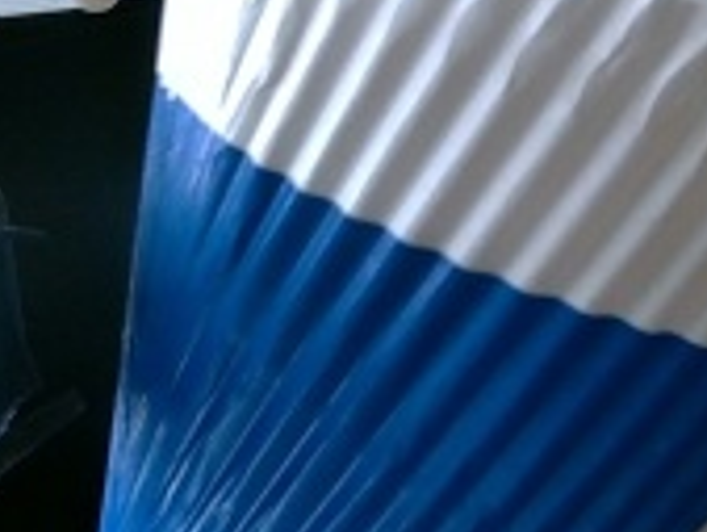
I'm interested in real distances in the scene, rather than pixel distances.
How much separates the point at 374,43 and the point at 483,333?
0.017 metres

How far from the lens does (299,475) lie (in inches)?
2.32

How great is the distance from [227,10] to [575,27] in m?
0.021

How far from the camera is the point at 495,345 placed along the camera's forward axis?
0.051m

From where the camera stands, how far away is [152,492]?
0.227 feet

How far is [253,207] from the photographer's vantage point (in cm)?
5.4

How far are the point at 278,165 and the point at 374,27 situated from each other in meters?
0.011

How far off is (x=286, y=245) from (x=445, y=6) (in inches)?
0.69

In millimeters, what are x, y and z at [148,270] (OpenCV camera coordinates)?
(-15, 0, 67)

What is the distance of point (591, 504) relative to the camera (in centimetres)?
5.5

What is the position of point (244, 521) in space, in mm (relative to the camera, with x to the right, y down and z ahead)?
(-7, 17, 63)

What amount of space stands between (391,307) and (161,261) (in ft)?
0.066

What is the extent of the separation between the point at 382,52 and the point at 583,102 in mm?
11

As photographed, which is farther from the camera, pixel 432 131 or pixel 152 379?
pixel 152 379

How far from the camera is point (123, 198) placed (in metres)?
1.303

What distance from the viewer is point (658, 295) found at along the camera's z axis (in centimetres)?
4.8

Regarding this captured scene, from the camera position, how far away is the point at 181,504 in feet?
0.218

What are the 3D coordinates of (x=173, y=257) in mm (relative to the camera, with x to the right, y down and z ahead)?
(-12, -1, 62)

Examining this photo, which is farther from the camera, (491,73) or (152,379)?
(152,379)

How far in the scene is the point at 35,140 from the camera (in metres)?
1.334
